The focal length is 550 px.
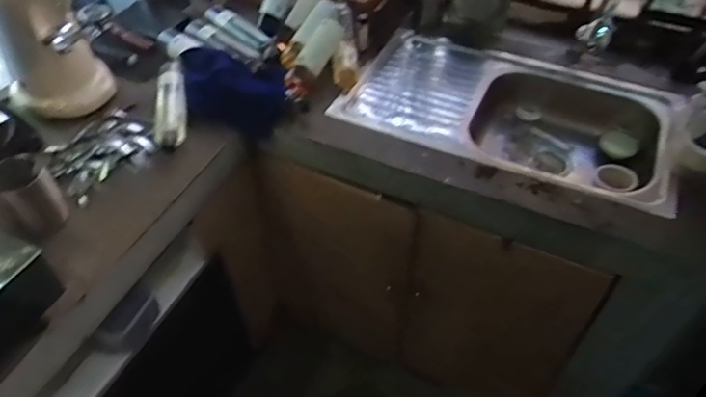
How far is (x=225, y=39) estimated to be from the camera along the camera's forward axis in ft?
4.701

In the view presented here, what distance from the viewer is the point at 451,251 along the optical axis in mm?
1277

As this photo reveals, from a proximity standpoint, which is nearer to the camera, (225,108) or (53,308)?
(53,308)

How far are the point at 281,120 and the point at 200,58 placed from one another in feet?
0.868

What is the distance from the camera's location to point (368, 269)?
1.444 m

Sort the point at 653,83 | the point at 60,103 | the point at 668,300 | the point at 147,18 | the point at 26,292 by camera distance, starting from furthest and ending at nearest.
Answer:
the point at 147,18 > the point at 653,83 > the point at 60,103 > the point at 668,300 > the point at 26,292

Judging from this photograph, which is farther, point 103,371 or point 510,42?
point 510,42

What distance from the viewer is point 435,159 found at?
1.188 meters

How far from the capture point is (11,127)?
45.21 inches

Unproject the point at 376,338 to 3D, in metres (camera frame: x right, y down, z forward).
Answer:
(0.071, 0.420, 1.634)

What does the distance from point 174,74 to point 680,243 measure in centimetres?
112.0

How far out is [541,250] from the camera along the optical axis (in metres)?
1.134

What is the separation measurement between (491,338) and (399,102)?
2.151ft

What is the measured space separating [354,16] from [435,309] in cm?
78.6

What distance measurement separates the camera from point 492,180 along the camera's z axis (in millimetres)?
1134

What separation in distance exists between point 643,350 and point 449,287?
1.501 ft

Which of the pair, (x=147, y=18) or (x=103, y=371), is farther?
(x=147, y=18)

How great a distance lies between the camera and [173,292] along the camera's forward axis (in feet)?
4.036

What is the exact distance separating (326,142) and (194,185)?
1.001 ft

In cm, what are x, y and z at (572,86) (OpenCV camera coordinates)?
(58.2, -29.8, 144.8)

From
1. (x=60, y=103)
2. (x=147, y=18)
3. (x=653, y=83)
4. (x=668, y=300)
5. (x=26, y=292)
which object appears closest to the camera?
(x=26, y=292)

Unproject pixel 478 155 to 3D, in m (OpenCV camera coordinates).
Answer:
(0.275, -0.094, 1.194)

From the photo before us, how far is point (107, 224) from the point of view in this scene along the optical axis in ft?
3.471
